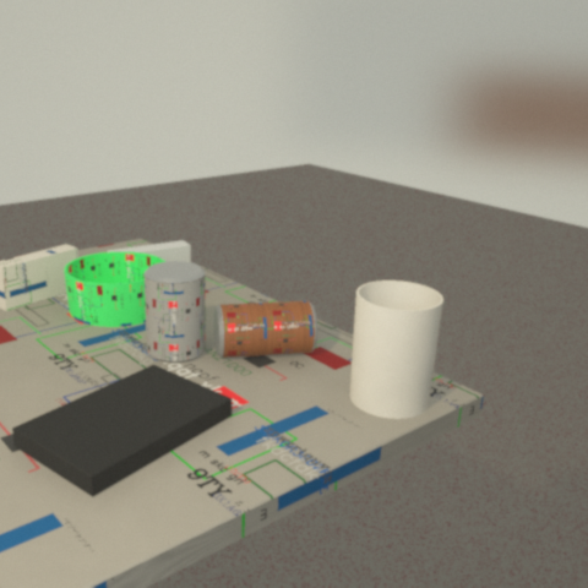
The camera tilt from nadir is 69°.
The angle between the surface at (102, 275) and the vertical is 3°.
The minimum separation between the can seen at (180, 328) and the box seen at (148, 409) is 0.046 m.
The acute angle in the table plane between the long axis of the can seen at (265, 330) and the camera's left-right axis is 13°.
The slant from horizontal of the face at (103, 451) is 0°.
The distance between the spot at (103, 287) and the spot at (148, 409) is 0.276 m.
